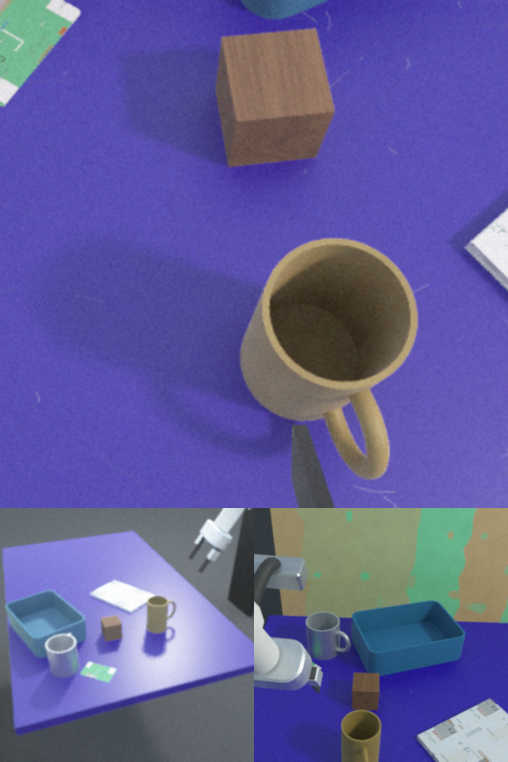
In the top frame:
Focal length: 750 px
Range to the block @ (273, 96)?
41.5 centimetres
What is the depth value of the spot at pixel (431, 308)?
44.1 centimetres
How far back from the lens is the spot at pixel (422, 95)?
49.0 centimetres
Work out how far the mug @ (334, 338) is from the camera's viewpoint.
42.4 centimetres
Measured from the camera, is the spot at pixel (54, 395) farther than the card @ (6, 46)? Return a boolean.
false
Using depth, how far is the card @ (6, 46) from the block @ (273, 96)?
18.2 centimetres
